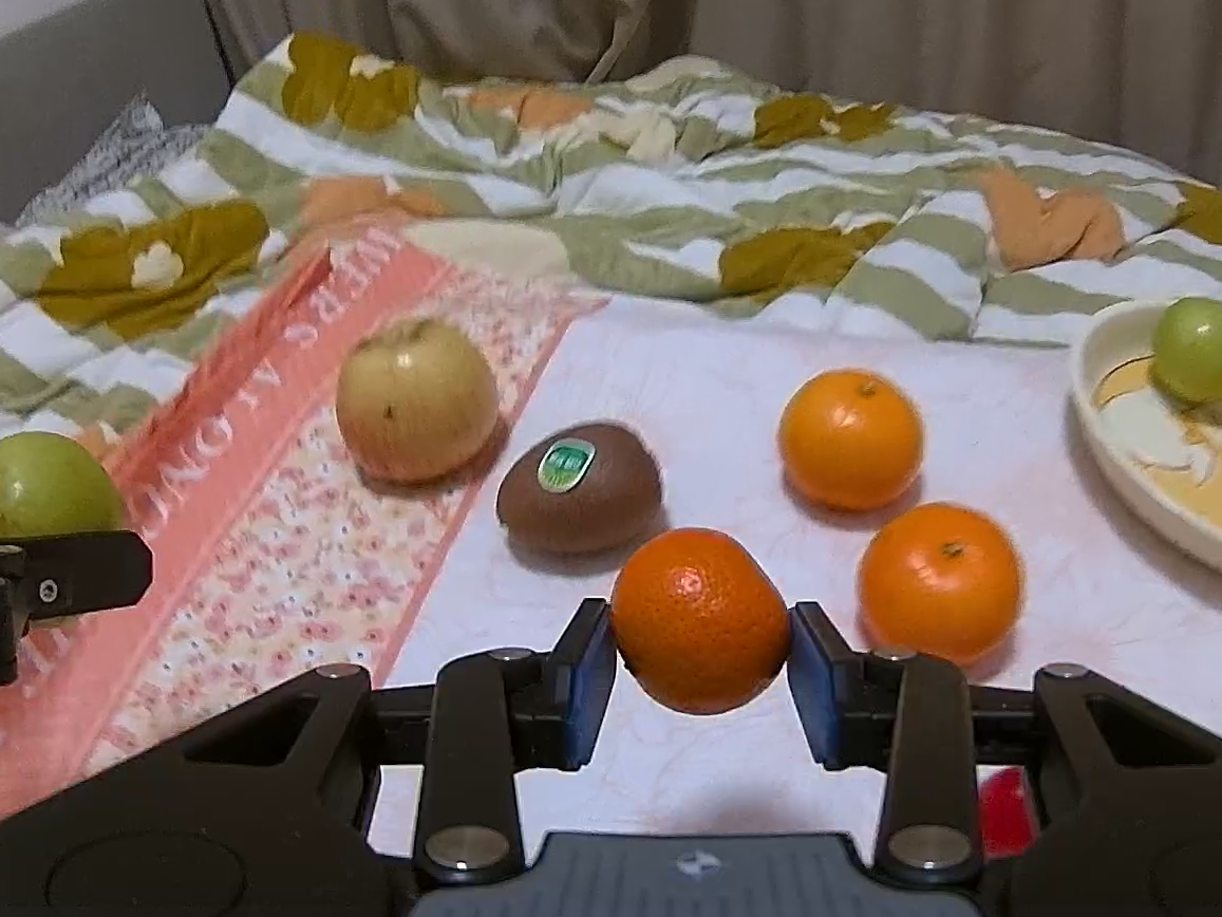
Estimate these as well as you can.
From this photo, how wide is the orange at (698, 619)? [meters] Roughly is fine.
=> 0.03 meters
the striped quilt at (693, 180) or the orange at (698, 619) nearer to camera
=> The orange
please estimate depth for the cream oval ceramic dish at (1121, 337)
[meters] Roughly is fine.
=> 0.38 meters
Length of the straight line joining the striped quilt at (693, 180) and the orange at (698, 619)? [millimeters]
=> 966 millimeters
